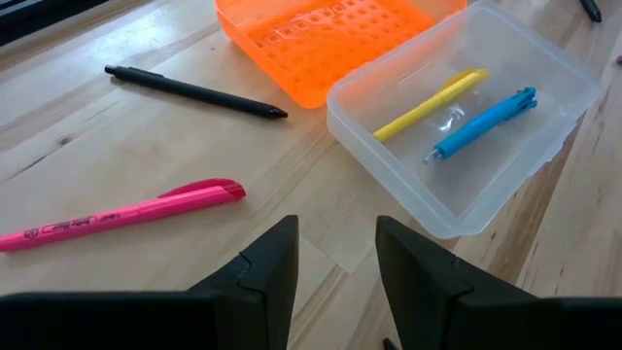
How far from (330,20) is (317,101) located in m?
0.105

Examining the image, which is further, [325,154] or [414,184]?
[325,154]

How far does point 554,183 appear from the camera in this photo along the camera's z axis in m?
0.250

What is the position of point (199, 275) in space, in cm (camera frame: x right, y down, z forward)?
(-6.6, 5.7, 18.2)

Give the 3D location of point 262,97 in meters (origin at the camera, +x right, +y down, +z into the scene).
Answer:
(-0.041, -0.065, 0.254)

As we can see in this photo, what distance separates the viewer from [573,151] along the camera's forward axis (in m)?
0.269

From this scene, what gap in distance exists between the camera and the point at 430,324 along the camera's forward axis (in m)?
0.067

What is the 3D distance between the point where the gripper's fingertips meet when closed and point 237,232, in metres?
0.106

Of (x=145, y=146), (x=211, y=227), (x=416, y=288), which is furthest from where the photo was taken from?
(x=145, y=146)

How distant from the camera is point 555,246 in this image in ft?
0.727

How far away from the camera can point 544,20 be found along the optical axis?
1.199 ft

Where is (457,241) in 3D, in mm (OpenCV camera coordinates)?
(98, 44, 214)

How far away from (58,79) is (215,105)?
0.120 meters

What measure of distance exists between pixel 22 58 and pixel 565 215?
1.422 feet

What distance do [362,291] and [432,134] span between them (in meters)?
0.142

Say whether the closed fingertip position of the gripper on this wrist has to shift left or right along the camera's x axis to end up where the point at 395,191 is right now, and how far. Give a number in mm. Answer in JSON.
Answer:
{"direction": "right", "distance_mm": 46}

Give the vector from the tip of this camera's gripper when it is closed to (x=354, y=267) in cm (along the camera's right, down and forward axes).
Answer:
(1.5, 3.7, 8.7)

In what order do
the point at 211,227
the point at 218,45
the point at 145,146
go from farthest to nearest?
the point at 218,45
the point at 145,146
the point at 211,227

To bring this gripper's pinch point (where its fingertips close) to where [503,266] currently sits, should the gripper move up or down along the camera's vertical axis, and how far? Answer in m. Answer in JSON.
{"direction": "down", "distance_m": 0.041}

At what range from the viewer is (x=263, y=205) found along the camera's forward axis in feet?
0.684

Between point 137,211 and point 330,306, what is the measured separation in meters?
0.128

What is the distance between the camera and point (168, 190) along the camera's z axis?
0.205m

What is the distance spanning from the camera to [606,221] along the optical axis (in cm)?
23.8

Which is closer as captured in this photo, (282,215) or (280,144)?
(282,215)

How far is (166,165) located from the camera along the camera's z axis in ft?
0.700

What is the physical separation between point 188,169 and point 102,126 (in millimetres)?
72
